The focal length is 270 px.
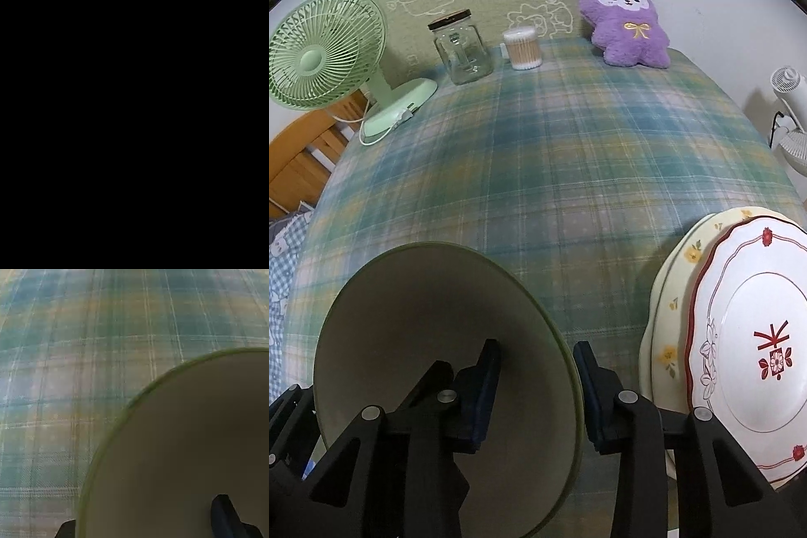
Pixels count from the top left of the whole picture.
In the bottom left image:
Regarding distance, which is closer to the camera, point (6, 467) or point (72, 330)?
point (6, 467)

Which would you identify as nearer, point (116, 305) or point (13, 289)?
point (116, 305)

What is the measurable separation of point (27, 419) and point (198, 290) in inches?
8.35

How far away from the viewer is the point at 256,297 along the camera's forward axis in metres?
0.266

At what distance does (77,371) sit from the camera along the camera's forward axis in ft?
0.708

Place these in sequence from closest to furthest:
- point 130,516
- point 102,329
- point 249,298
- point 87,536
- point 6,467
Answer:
point 87,536 → point 130,516 → point 6,467 → point 102,329 → point 249,298

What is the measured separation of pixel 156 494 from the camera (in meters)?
0.098

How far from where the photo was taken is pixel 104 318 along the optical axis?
0.246m

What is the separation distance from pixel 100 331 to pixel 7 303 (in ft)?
0.428

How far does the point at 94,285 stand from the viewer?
0.275 m

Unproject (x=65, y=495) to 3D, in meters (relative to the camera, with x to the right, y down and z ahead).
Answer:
(-0.046, 0.060, 0.167)

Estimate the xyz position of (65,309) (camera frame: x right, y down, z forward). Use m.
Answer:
(-0.070, -0.096, 0.256)

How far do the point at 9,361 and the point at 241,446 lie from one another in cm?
20.5

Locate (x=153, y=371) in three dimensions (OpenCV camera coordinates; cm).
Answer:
(1.5, -2.5, 21.3)

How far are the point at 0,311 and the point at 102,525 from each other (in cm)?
27.7

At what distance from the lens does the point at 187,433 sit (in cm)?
10.1

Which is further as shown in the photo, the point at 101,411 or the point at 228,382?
the point at 101,411

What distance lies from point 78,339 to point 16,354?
2.35 inches

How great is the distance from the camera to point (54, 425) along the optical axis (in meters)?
0.192

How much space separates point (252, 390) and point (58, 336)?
189 mm

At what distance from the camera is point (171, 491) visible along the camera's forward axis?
0.339 feet

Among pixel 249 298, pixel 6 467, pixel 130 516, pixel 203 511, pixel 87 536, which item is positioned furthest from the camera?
pixel 249 298

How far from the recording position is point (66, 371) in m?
0.217
